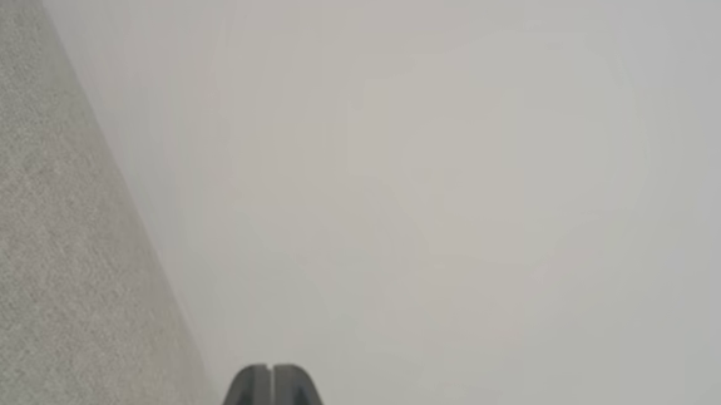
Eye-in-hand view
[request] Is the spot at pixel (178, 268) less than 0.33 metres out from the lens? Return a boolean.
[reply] False
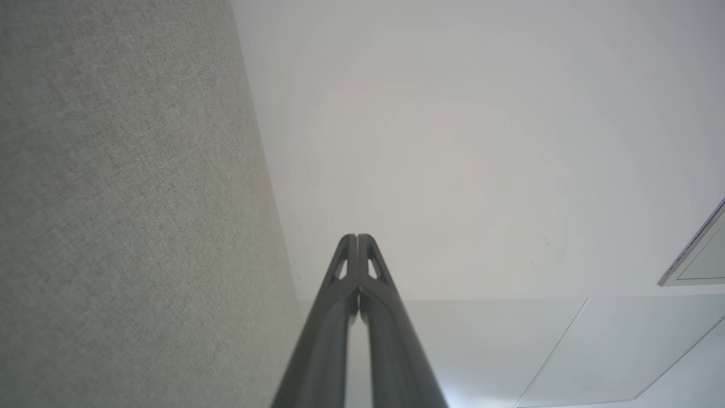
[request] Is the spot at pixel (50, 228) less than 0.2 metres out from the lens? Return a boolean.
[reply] True
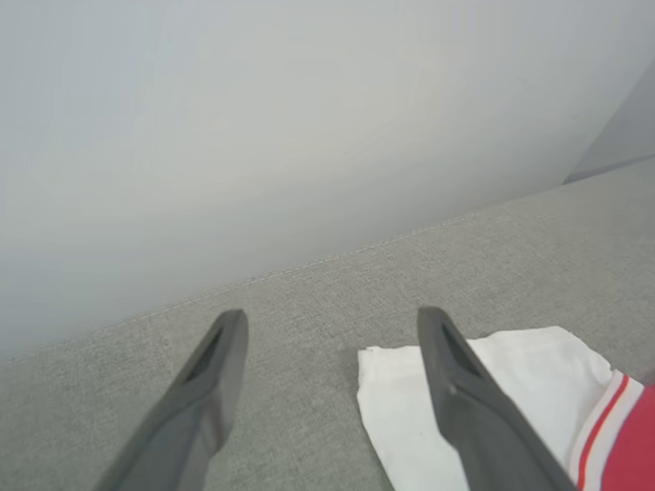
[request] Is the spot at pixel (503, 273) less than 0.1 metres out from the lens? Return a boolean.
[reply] False
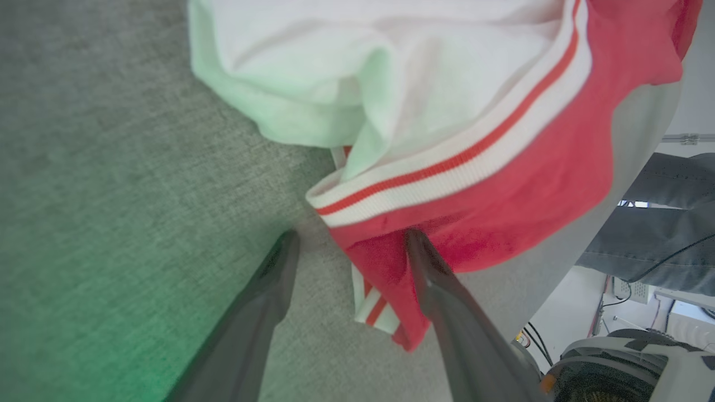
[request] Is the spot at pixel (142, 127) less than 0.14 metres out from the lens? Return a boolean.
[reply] True
